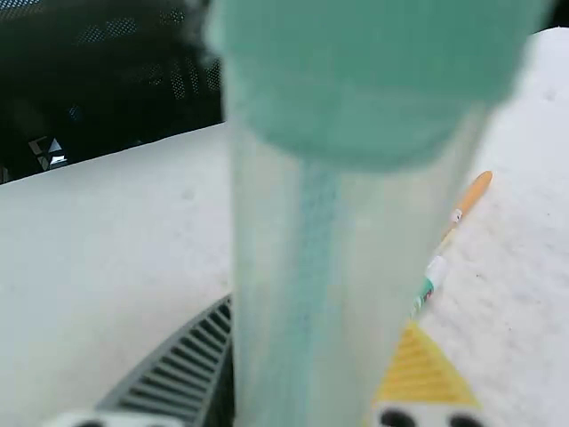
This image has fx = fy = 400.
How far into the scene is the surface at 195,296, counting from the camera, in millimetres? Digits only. 273
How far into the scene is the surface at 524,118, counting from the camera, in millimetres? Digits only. 411
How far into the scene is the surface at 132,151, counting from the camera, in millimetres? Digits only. 422
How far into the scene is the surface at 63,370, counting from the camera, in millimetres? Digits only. 240
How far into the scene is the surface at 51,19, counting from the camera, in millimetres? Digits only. 407
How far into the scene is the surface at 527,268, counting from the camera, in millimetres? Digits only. 268
